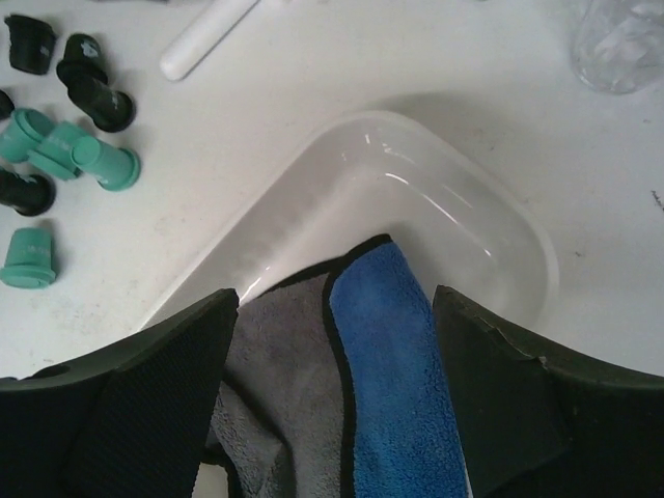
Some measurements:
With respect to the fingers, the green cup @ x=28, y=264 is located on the left.
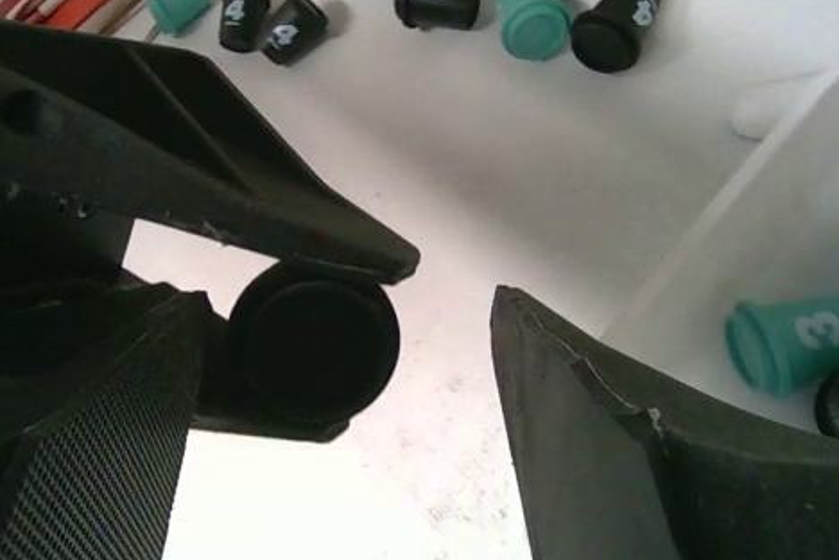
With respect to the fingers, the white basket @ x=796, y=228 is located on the right.
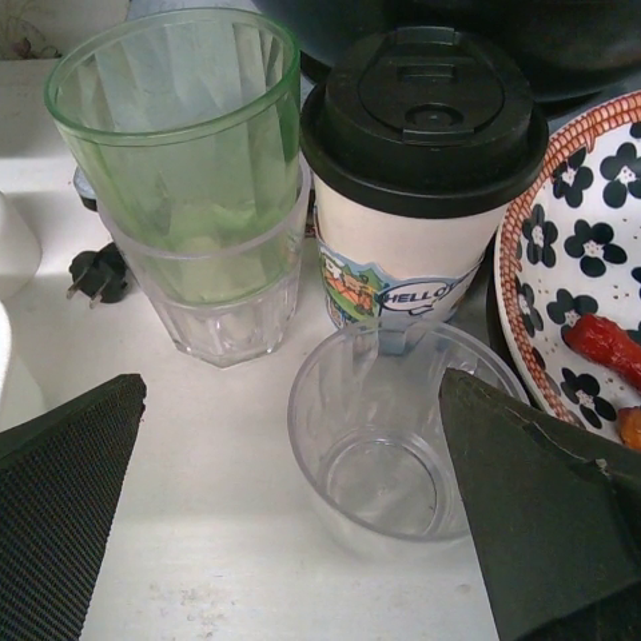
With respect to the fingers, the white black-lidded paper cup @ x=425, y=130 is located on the right.
